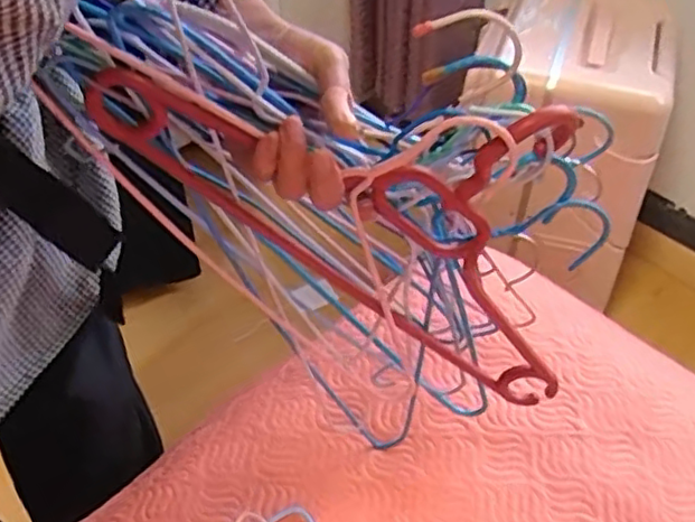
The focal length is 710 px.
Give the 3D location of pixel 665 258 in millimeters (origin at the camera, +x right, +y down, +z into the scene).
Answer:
(651, -4, 1455)

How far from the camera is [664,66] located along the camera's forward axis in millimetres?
1079

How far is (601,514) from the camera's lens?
570 mm

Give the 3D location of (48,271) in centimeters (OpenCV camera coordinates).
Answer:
(-25.6, 1.0, 60.2)

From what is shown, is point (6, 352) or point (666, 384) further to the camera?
point (666, 384)

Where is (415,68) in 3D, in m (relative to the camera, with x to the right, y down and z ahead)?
(0.149, -0.422, 1.574)

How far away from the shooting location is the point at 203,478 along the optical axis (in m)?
0.606

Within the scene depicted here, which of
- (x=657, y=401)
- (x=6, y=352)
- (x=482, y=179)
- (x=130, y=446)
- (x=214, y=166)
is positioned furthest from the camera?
(x=130, y=446)

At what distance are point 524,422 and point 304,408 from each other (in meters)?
0.200

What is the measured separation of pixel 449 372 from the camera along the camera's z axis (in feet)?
2.212

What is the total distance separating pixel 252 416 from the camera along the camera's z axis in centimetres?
66.2

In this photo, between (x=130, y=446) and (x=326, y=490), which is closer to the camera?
(x=326, y=490)

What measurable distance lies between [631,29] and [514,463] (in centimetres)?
82.7

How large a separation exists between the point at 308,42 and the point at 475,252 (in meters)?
0.163

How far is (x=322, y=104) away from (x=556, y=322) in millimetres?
416

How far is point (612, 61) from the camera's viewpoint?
1068 mm

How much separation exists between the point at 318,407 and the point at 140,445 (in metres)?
0.278

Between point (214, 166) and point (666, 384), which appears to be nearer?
point (214, 166)

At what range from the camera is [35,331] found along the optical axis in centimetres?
59.6

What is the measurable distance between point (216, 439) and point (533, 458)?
282 millimetres

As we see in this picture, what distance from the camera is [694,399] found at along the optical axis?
65.1 cm

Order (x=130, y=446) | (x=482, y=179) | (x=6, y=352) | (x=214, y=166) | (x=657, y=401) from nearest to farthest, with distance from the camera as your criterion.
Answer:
(x=482, y=179)
(x=214, y=166)
(x=6, y=352)
(x=657, y=401)
(x=130, y=446)

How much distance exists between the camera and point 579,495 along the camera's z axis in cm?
58.1
